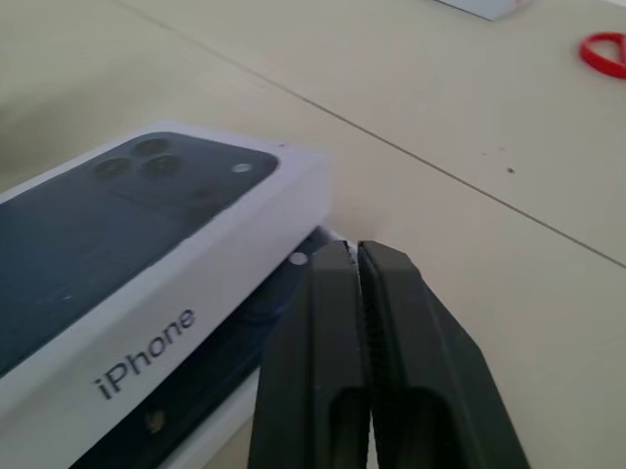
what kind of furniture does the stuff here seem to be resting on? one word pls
table

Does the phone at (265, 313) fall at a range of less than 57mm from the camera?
no

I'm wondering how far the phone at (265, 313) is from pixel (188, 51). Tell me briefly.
Around 243mm, point to point.

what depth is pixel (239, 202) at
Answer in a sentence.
It's 135mm away.

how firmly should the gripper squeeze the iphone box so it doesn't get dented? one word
gently

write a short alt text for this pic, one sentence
a dark gripper reaches in beside a white iphone box stacked on another dark-topped box, with a red loop-shaped object in the far corner.

